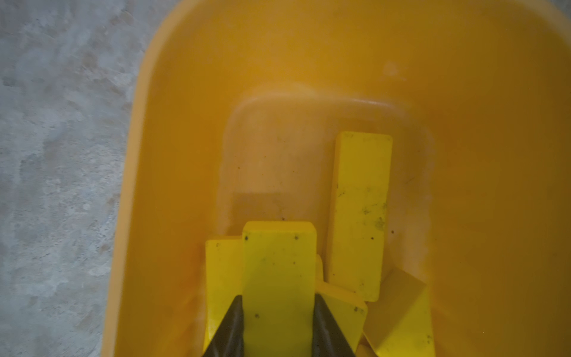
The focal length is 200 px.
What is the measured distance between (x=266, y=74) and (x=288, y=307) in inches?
4.51

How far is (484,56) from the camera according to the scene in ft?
0.272

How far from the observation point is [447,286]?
0.111 m

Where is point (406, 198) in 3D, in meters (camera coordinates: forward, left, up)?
(0.130, -0.083, -0.006)

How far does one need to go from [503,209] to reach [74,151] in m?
0.265

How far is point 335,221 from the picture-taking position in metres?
0.116

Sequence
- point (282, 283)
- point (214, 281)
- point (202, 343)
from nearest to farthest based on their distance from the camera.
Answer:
point (282, 283)
point (214, 281)
point (202, 343)

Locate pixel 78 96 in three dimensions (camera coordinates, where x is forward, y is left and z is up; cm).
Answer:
(15.5, 15.4, 6.7)

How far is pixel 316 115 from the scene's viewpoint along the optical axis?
0.134 metres

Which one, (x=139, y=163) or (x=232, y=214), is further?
(x=232, y=214)

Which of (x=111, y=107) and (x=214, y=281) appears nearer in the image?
(x=214, y=281)

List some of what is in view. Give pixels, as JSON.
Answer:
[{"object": "held yellow block", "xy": [279, 263]}]

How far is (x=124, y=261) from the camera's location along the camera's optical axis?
0.076 metres

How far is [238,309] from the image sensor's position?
7.4 centimetres

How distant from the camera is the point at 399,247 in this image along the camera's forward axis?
129 millimetres

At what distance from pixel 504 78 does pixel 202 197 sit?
15.3 cm

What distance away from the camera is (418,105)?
122 millimetres

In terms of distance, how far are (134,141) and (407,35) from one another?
0.399 ft
